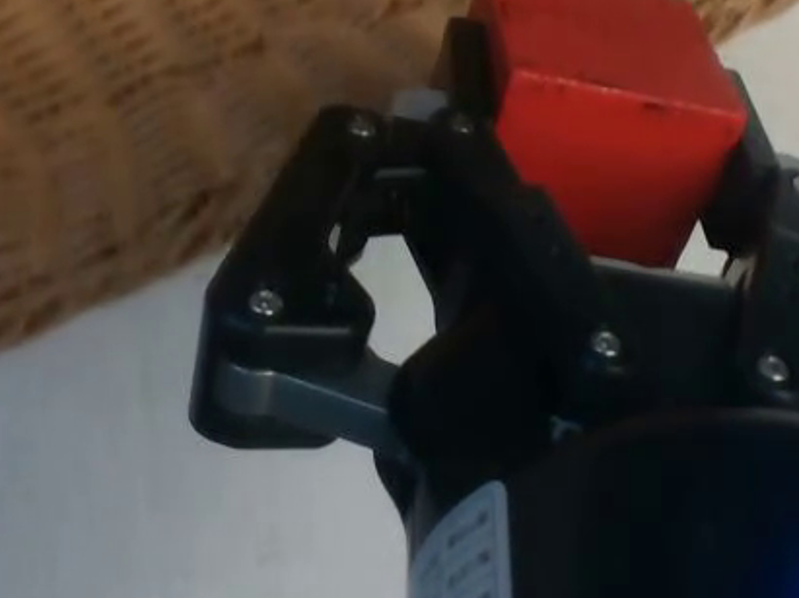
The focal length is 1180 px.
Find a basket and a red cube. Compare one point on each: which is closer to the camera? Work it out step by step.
Basket: pixel (57, 10), depth ≈ 33.2 cm
Red cube: pixel (603, 99), depth ≈ 19.6 cm
Depths: 19.6 < 33.2
Closer to the camera: red cube
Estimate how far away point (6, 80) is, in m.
0.336
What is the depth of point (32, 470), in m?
0.403
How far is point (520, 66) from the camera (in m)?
0.195
